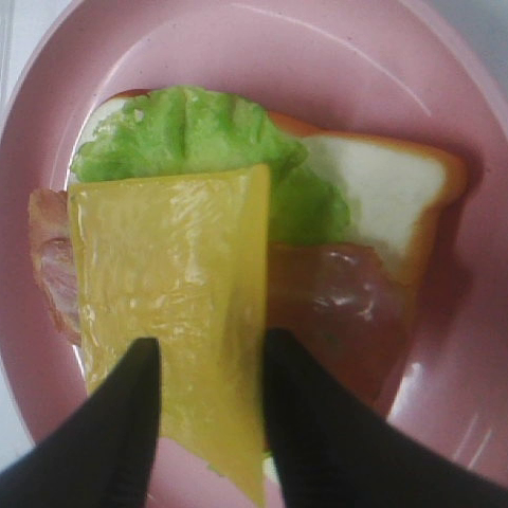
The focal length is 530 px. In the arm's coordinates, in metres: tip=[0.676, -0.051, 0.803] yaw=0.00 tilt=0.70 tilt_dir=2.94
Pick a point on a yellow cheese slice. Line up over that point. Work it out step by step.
Yellow cheese slice: pixel (170, 248)
Where the gripper would land: (216, 364)
Offset right in the image ≈ -0.016 m
Offset up in the image ≈ 0.025 m
Image right, in the arm's axes = (cos(yaw), sin(yaw)) = (cos(0.00), sin(0.00)) = (1.000, 0.000)
Image up, in the arm's axes = (-sin(yaw), cos(yaw)) = (0.000, 1.000)
Move = offset right × image right + offset up × image up = -0.016 × (1.000, 0.000) + 0.025 × (0.000, 1.000) = (-0.016, 0.025) m
Goal = tip + move = (0.676, -0.051) + (-0.016, 0.025) = (0.660, -0.026) m
Distance to move = √((-0.016)² + 0.025²) = 0.030 m
Lined up to begin with (within 0.02 m)? 0.030 ≥ 0.02, so no
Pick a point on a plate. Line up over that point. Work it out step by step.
Plate: pixel (363, 66)
Where the gripper would land: (216, 364)
Offset right in the image ≈ 0.011 m
Offset up in the image ≈ 0.070 m
Image right, in the arm's axes = (cos(yaw), sin(yaw)) = (cos(0.00), sin(0.00)) = (1.000, 0.000)
Image up, in the arm's axes = (-sin(yaw), cos(yaw)) = (0.000, 1.000)
Move = offset right × image right + offset up × image up = 0.011 × (1.000, 0.000) + 0.070 × (0.000, 1.000) = (0.011, 0.070) m
Goal = tip + move = (0.676, -0.051) + (0.011, 0.070) = (0.687, 0.019) m
Distance to move = √(0.011² + 0.070²) = 0.071 m
Lined up to begin with (within 0.02 m)? 0.071 ≥ 0.02, so no
